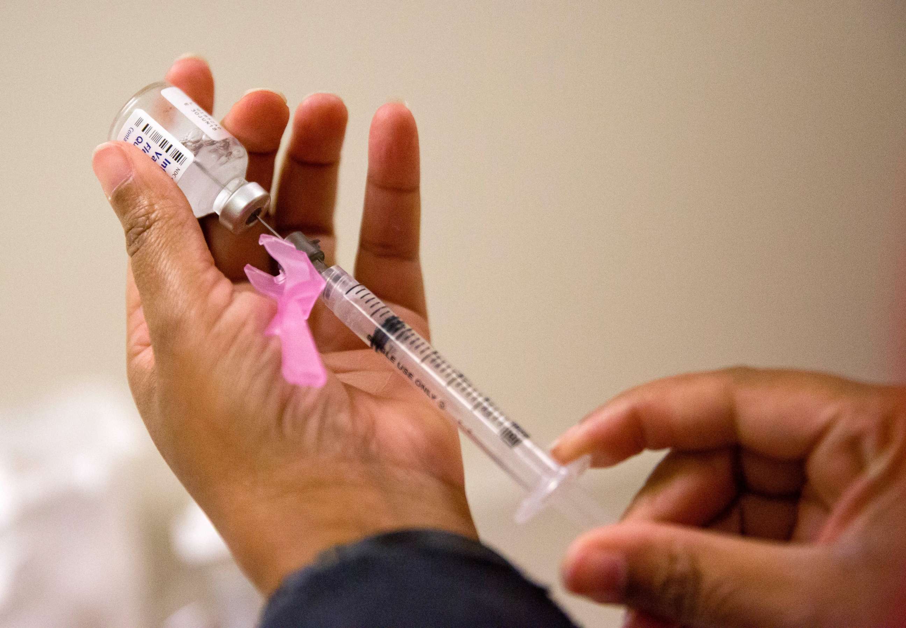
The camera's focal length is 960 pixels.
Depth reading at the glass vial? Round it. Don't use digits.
twenty-five centimetres
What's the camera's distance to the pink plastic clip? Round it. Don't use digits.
twenty-five centimetres
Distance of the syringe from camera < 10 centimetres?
nope
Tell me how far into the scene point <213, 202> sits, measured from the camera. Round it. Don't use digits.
twenty-six centimetres
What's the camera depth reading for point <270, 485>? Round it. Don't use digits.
twenty-three centimetres
